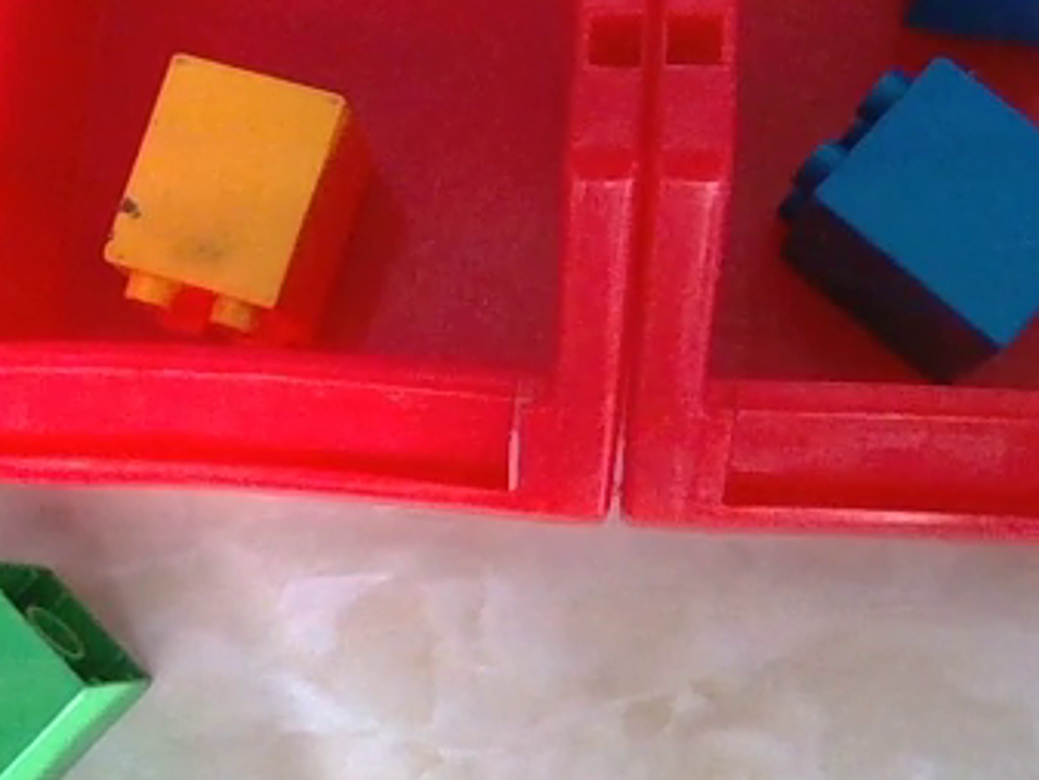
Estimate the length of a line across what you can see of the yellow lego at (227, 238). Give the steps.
Physical size ≈ 4.4 cm
Endpoints: (200, 327), (277, 83)
Size in the image = √((277 − 200)² + (327 − 83)²) = 256 px
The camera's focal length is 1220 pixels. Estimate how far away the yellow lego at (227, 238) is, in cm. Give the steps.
Depth = focal length × physical size ÷ size in the image = 1220 × 4.4 ÷ 256 = 21.0 cm
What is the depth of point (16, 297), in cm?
21.9
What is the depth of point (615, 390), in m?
0.178
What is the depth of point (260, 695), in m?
0.227
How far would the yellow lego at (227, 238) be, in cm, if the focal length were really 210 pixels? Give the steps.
Depth = focal length × physical size ÷ size in the image = 210 × 4.4 ÷ 256 = 3.6 cm
